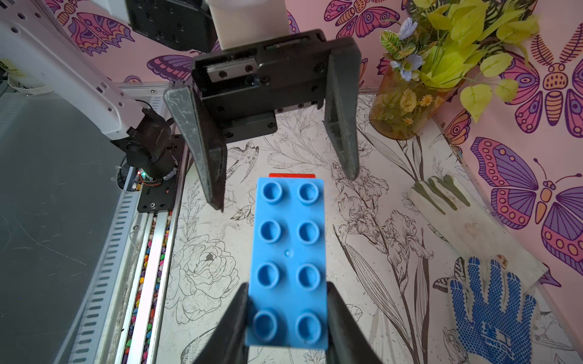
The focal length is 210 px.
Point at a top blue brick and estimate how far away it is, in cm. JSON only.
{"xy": [288, 308], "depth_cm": 7.8}
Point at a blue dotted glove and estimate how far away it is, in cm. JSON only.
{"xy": [495, 334], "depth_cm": 35.7}
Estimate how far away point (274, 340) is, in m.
0.075
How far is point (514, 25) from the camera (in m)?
0.362
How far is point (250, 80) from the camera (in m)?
0.163
